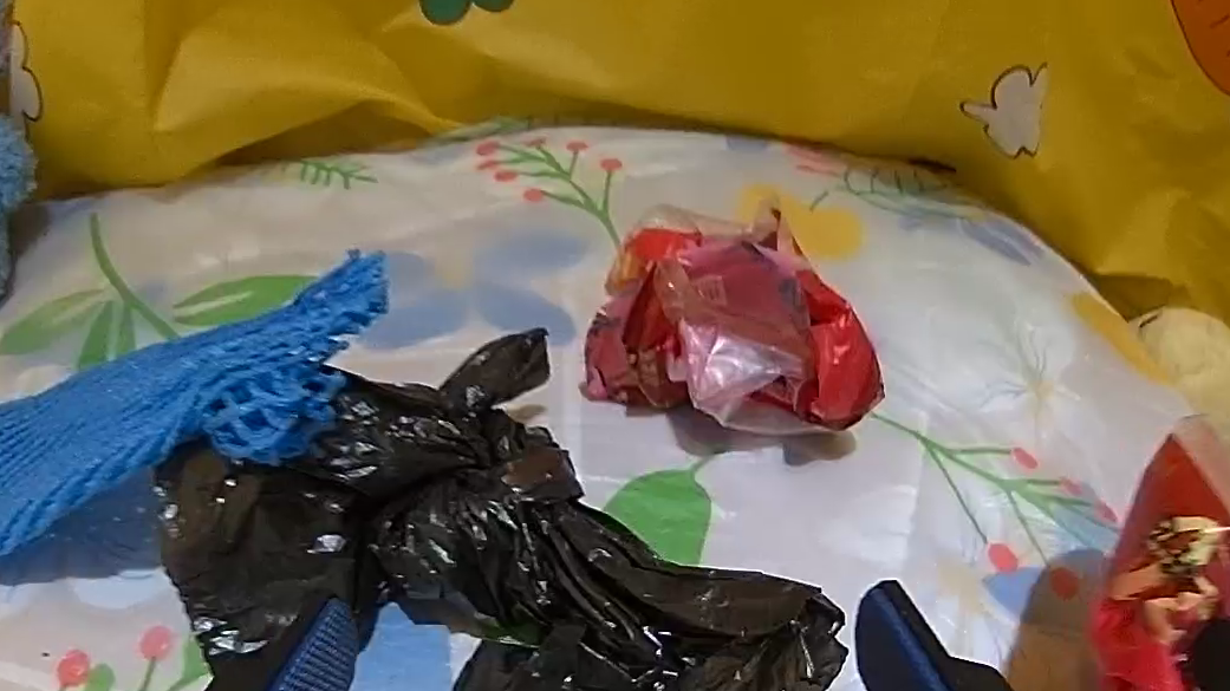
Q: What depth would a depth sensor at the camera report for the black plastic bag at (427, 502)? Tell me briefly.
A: The depth is 6.2 in.
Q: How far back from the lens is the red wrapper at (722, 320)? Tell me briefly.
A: Around 8.1 in.
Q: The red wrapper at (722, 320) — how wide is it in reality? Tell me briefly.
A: Close to 3.2 in.
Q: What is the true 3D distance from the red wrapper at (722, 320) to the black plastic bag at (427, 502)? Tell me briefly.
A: 4.0 in or so.
